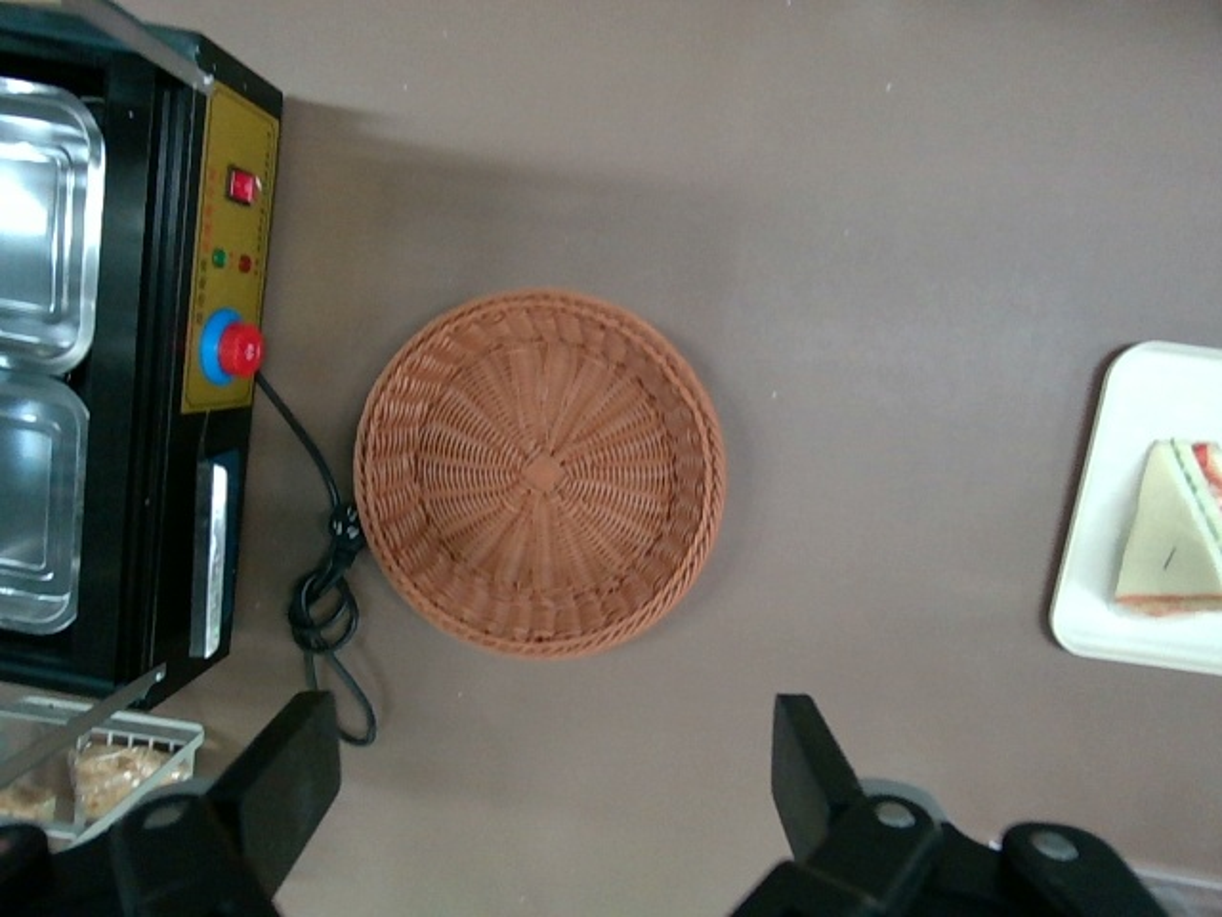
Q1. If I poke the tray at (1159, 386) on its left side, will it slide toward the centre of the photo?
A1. no

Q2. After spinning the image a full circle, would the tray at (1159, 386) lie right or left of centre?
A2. right

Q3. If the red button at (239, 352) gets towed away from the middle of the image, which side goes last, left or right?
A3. right

